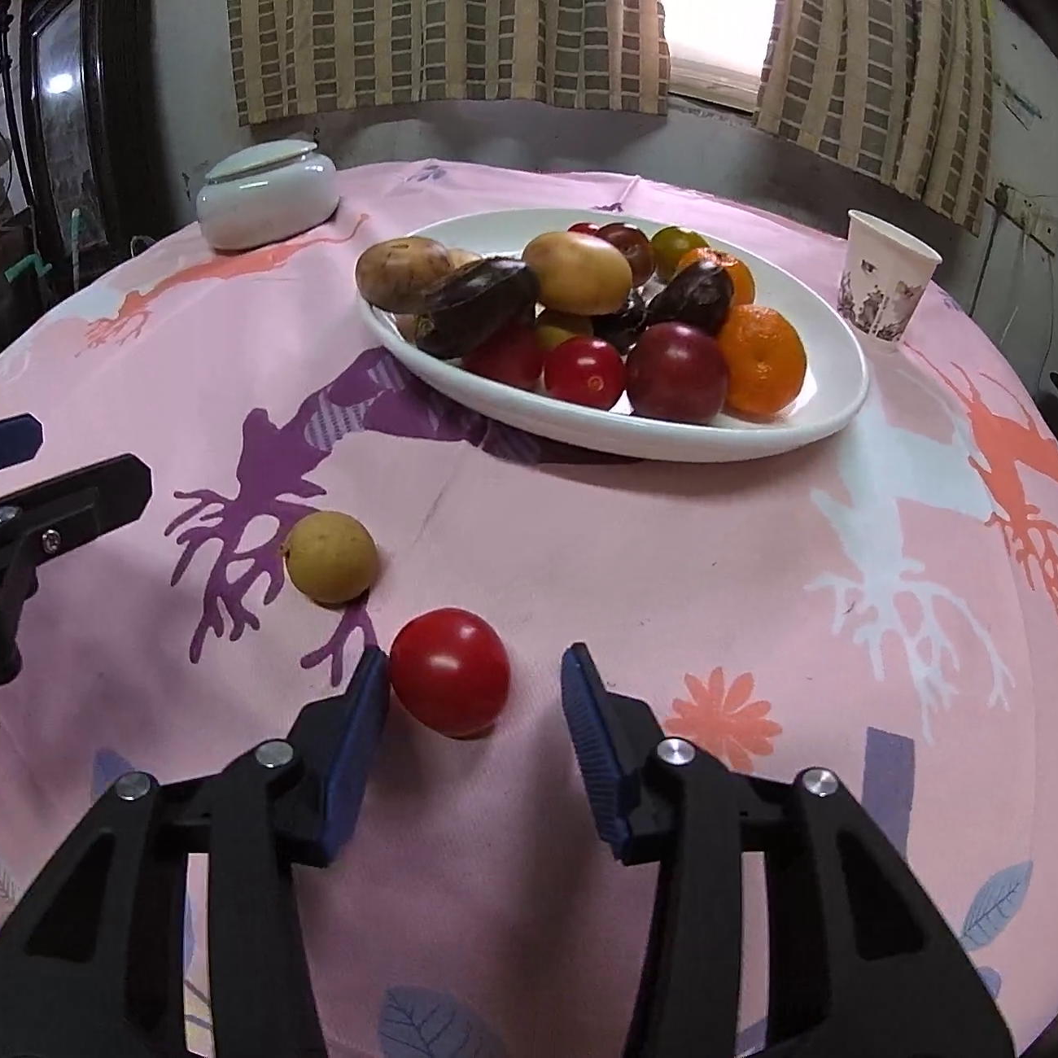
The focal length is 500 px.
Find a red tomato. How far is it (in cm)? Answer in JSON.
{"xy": [450, 671], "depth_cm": 10.9}
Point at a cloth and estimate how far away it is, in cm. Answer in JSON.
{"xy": [646, 587], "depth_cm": 14.5}
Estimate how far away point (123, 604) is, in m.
0.145
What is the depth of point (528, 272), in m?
0.154
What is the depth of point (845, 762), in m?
0.103
